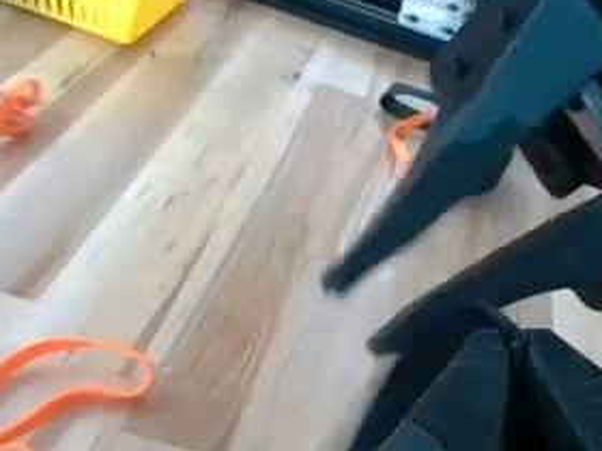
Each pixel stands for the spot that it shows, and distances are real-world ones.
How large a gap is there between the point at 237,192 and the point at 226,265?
54 mm

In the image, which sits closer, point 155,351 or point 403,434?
point 403,434

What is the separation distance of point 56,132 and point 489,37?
0.914 ft

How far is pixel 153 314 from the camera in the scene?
0.994 ft

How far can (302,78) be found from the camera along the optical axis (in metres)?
0.479

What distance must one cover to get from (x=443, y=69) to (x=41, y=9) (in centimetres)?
34.8

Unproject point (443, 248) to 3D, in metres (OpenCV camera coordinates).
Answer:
(0.078, 0.012, 0.372)

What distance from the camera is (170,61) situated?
0.459m

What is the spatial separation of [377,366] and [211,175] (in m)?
0.140

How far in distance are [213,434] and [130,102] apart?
0.717ft

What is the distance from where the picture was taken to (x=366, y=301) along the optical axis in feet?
1.088

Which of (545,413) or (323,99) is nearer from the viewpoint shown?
(545,413)

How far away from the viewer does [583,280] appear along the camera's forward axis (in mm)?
139

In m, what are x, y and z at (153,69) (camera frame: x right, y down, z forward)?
(-0.085, -0.093, 0.448)

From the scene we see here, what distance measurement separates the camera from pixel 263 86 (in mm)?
461

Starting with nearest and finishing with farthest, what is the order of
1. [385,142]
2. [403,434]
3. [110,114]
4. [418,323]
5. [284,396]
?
[403,434] → [418,323] → [284,396] → [110,114] → [385,142]

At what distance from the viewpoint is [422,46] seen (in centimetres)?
53.7

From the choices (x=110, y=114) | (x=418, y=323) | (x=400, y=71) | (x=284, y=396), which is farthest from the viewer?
(x=400, y=71)

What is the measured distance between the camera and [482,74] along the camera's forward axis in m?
0.156

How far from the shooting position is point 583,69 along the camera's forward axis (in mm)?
139

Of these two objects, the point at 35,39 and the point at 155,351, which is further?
the point at 35,39

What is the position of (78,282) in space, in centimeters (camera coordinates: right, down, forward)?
(-8.8, 2.4, 30.9)

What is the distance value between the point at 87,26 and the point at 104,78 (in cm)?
4.9
